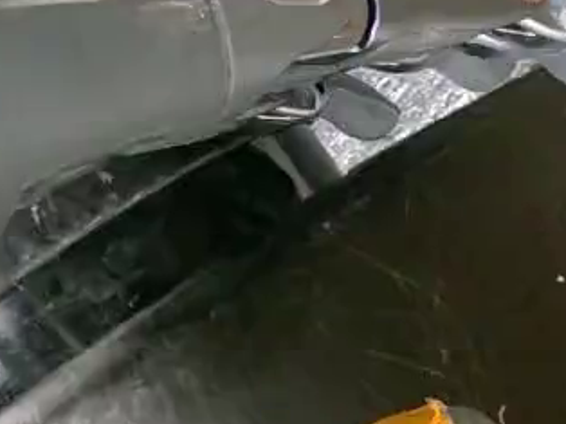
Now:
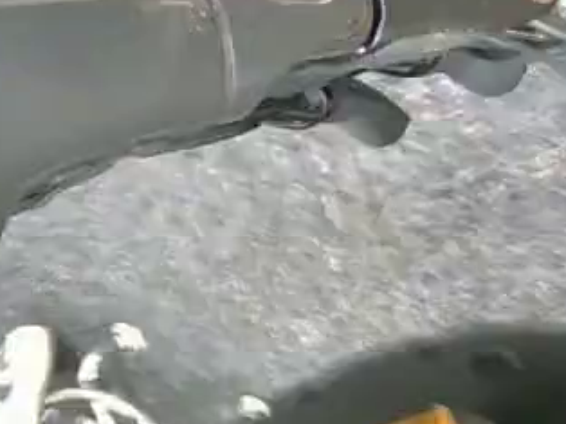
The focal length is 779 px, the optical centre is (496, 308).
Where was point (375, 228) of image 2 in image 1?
hidden
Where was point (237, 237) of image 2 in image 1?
hidden
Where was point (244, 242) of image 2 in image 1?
hidden
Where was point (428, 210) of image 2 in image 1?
hidden
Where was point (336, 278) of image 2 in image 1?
hidden
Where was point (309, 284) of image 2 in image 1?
hidden
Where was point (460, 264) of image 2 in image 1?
hidden
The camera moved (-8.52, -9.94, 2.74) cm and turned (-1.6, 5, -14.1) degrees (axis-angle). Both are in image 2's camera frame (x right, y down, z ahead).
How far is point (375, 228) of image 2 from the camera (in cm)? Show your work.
Match in image 1: hidden, so can't triangulate
Depth by eye ≈ 87.1 cm
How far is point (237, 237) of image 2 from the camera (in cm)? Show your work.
Match in image 1: hidden, so can't triangulate
Depth by eye ≈ 93.1 cm
